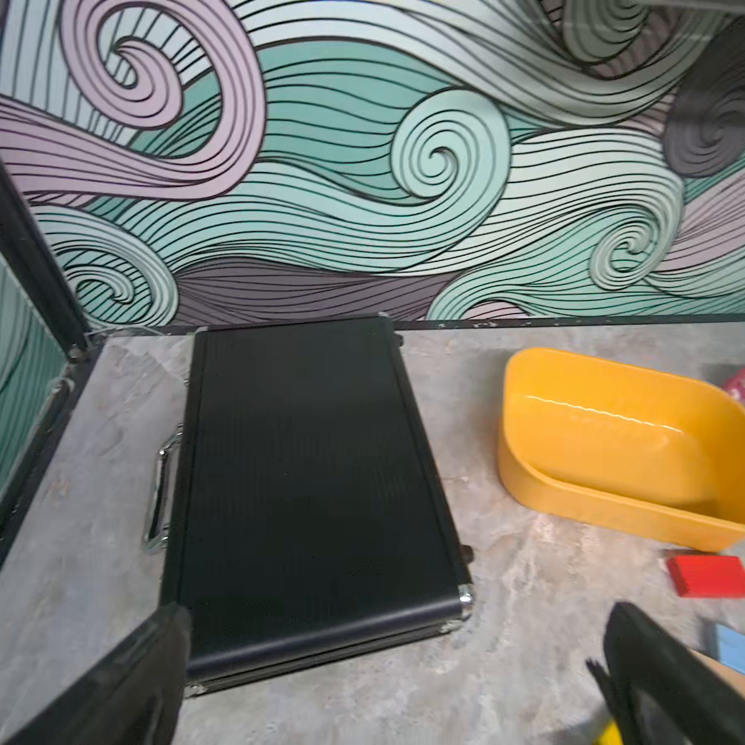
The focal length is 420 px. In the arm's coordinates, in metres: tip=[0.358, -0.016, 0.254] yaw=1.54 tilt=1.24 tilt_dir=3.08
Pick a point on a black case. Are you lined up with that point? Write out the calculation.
Black case: at (314, 570)
Spot straight below the gripper: (371, 744)
Error right in the image ≈ -0.043 m
Error up in the image ≈ 0.081 m
Image right, in the arm's axes = (cos(yaw), sin(yaw)) = (cos(1.54), sin(1.54)) = (0.031, 1.000)
Image up, in the arm's axes = (-sin(yaw), cos(yaw)) = (-1.000, 0.031)
Move = error right * image right + error up * image up = -0.043 * (0.031, 1.000) + 0.081 * (-1.000, 0.031) = (-0.082, -0.040) m
Goal = tip + move = (0.358, -0.016) + (-0.082, -0.040) = (0.276, -0.056) m
Distance to move = sqrt((-0.082)^2 + (-0.040)^2) = 0.091 m
Lined up (within 0.02 m)? 0.091 >= 0.02, so no
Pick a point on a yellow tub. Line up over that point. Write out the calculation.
Yellow tub: at (629, 448)
Spot straight below the gripper: (371, 744)
Error right in the image ≈ 0.270 m
Error up in the image ≈ 0.232 m
Image right, in the arm's axes = (cos(yaw), sin(yaw)) = (cos(1.54), sin(1.54)) = (0.031, 1.000)
Image up, in the arm's axes = (-sin(yaw), cos(yaw)) = (-1.000, 0.031)
Move = error right * image right + error up * image up = 0.270 * (0.031, 1.000) + 0.232 * (-1.000, 0.031) = (-0.224, 0.277) m
Goal = tip + move = (0.358, -0.016) + (-0.224, 0.277) = (0.134, 0.261) m
Distance to move = sqrt((-0.224)^2 + 0.277^2) = 0.356 m
Already lined up (within 0.02 m)? 0.356 >= 0.02, so no
